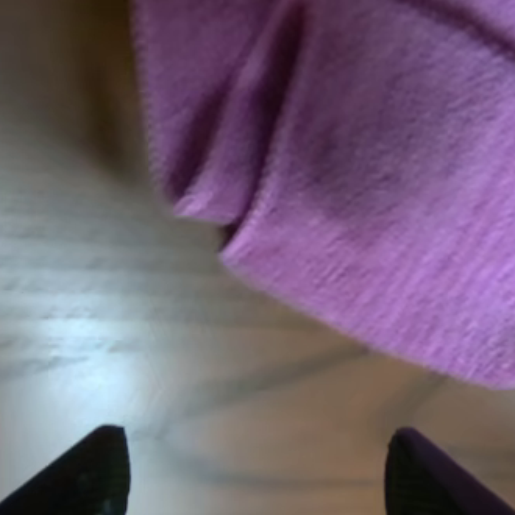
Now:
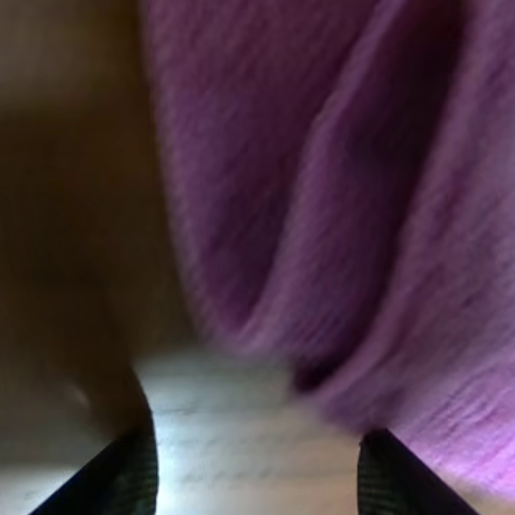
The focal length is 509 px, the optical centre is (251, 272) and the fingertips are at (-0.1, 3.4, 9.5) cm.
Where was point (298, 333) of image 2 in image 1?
[219, 200]
